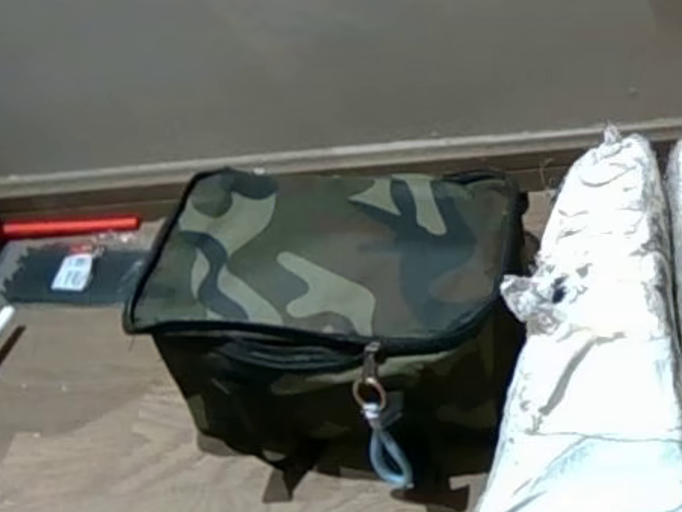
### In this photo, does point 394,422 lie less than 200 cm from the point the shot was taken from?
yes

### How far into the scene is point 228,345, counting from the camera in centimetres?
83.1

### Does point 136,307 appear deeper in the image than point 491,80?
no

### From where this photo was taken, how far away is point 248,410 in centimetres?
88.6

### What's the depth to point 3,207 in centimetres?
124.7

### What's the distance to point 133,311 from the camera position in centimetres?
86.7

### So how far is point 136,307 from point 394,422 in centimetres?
23.6

